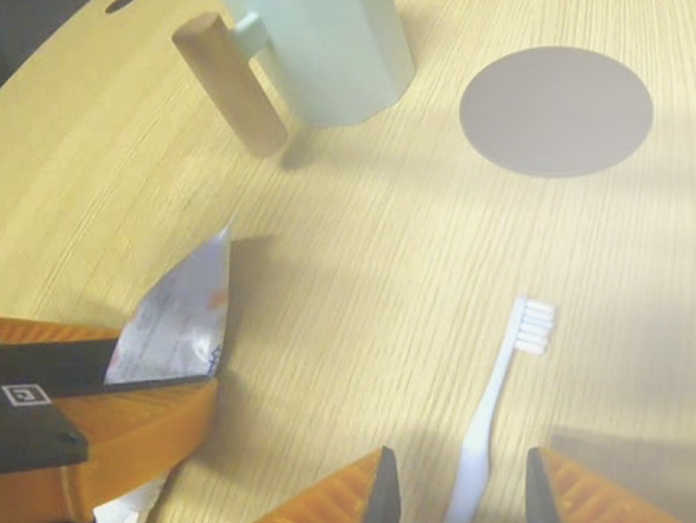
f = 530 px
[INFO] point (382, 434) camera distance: 0.171 m
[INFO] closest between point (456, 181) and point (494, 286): point (494, 286)
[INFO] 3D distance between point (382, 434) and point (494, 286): 0.072 m
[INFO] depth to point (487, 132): 0.218 m
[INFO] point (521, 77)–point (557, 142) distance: 0.051 m
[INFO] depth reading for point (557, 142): 0.203 m
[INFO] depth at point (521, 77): 0.228 m
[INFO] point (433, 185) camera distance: 0.216 m
